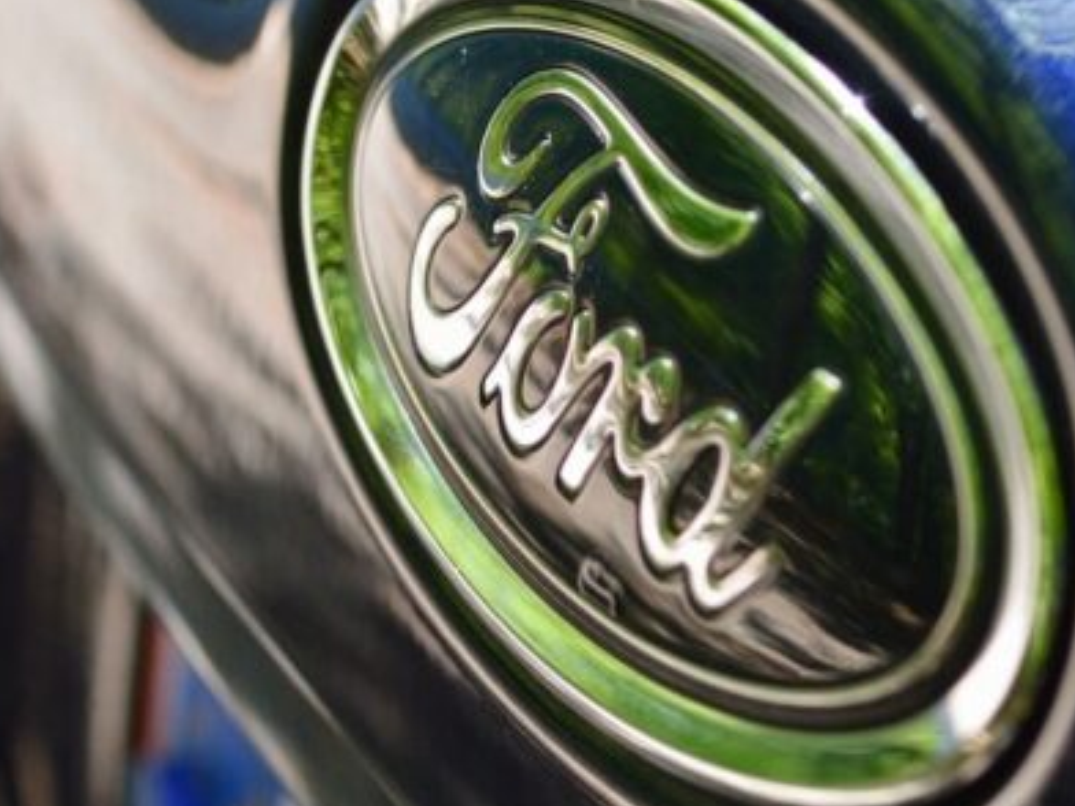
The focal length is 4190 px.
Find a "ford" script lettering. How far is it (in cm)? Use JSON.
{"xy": [607, 355], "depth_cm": 49.6}
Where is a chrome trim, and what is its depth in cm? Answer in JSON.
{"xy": [920, 300], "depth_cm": 46.1}
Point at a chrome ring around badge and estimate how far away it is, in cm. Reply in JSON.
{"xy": [686, 374], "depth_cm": 48.7}
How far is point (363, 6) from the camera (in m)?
0.52
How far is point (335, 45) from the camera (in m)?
0.53
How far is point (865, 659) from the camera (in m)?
0.47
